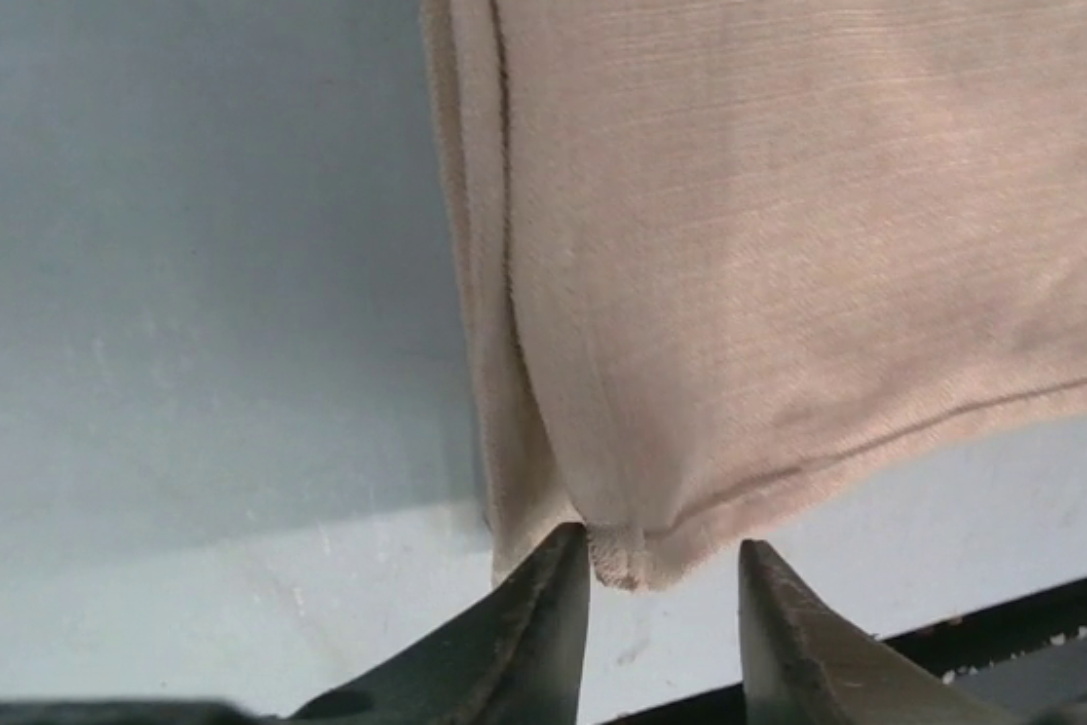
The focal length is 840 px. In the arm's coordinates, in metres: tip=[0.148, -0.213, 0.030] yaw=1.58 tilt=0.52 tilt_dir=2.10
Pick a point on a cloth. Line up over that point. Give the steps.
Cloth: at (875, 221)
Spot straight below the gripper: (628, 510)
Error right in the picture ≈ 0.053 m
Error up in the picture ≈ 0.047 m
Picture right, in the arm's axes = (cos(yaw), sin(yaw)) = (cos(1.58), sin(1.58)) = (-0.009, 1.000)
Picture up, in the arm's axes = (-sin(yaw), cos(yaw)) = (-1.000, -0.009)
Move = error right * picture right + error up * picture up = 0.053 * (-0.009, 1.000) + 0.047 * (-1.000, -0.009) = (-0.047, 0.053) m
New position = tip + move = (0.148, -0.213) + (-0.047, 0.053) = (0.101, -0.160) m
Length of the move = sqrt((-0.047)^2 + 0.053^2) = 0.071 m
Lined up to begin with (within 0.02 m)? 0.071 >= 0.02, so no
